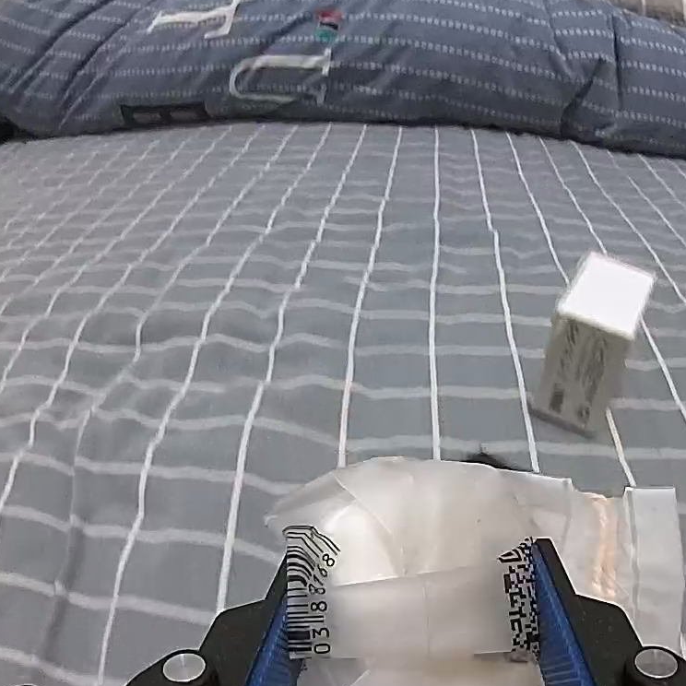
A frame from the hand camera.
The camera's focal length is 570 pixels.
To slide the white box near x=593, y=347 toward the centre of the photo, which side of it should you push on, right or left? right
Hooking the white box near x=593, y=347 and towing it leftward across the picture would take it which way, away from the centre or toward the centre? toward the centre
